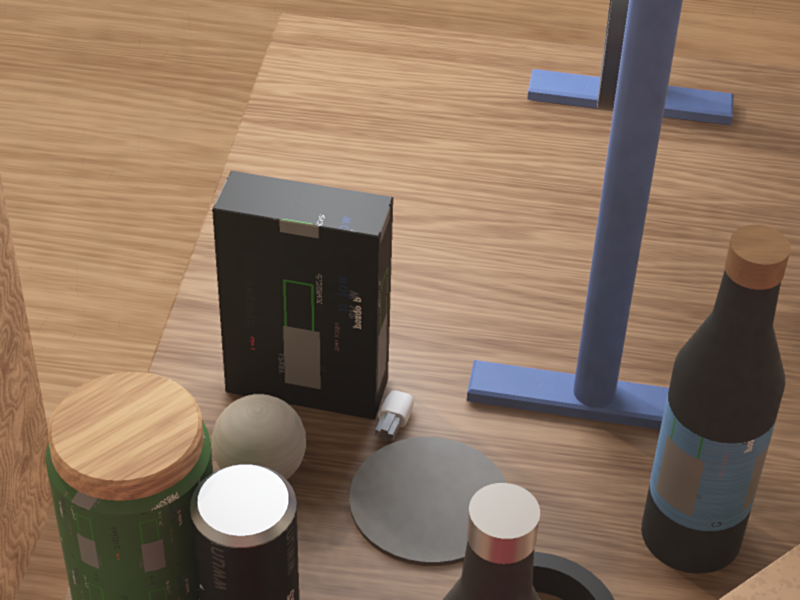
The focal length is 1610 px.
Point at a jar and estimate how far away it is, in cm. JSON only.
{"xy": [128, 486], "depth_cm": 79.3}
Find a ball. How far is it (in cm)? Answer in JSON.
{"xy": [259, 435], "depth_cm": 94.4}
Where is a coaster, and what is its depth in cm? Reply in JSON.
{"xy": [419, 498], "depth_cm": 97.4}
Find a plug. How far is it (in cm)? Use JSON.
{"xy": [394, 414], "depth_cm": 101.2}
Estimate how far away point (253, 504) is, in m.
0.80
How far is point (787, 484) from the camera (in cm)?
99.5
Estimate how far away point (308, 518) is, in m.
0.97
